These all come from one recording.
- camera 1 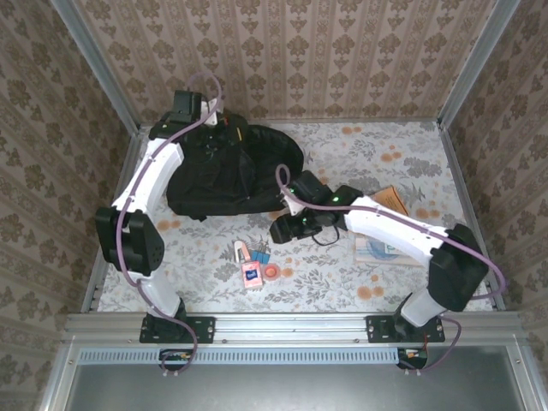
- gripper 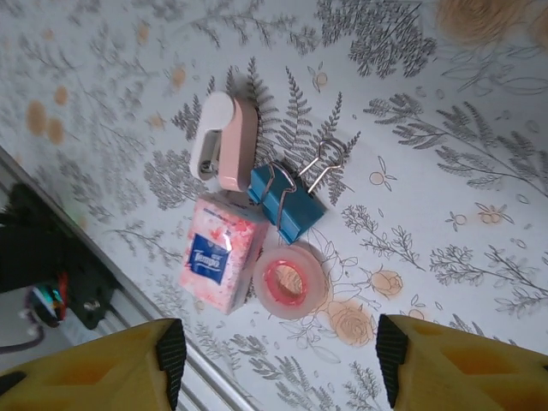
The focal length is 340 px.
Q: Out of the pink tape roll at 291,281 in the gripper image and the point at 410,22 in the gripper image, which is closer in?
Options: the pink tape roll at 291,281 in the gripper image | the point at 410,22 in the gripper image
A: the point at 410,22 in the gripper image
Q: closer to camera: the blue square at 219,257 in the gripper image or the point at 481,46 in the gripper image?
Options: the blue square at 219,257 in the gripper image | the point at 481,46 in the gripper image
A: the point at 481,46 in the gripper image
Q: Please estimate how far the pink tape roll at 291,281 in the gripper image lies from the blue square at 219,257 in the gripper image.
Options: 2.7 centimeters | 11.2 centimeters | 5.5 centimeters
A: 5.5 centimeters
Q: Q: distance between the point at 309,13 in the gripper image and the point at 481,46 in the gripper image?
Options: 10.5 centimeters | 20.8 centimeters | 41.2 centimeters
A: 10.5 centimeters
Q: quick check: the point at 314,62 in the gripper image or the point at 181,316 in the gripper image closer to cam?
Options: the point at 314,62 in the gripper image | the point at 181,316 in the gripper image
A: the point at 314,62 in the gripper image
